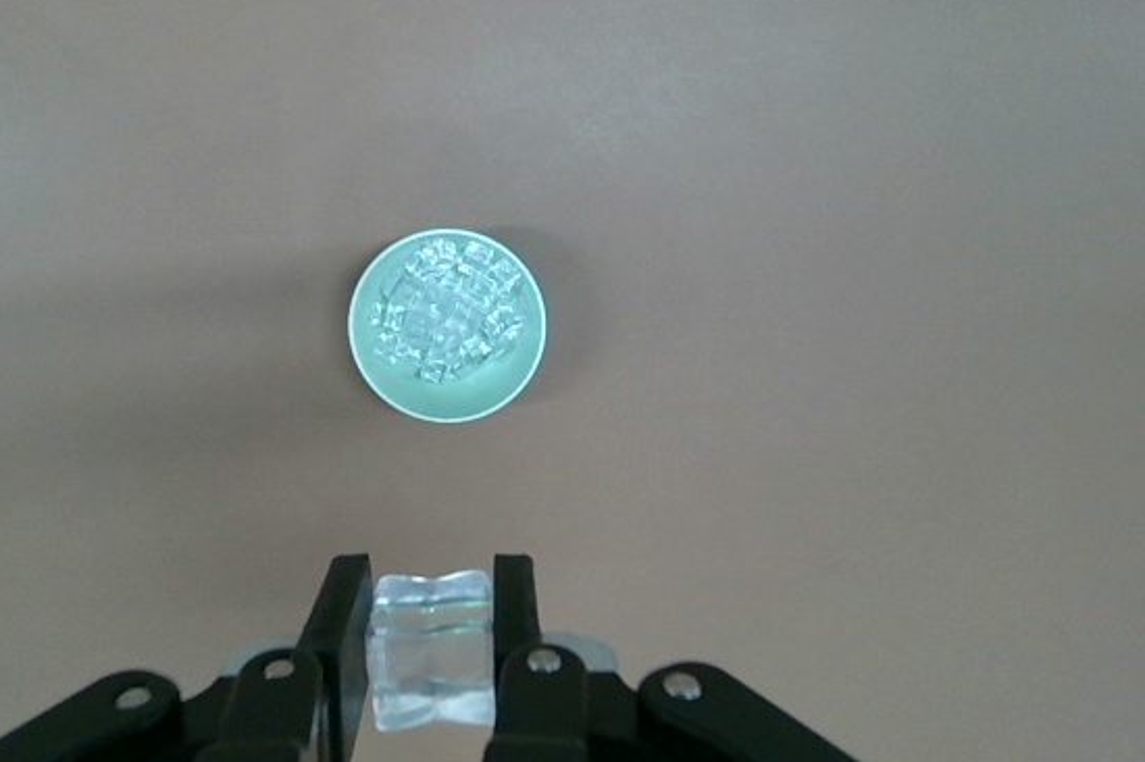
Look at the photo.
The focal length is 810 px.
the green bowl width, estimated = 13.4 cm
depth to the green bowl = 57.1 cm
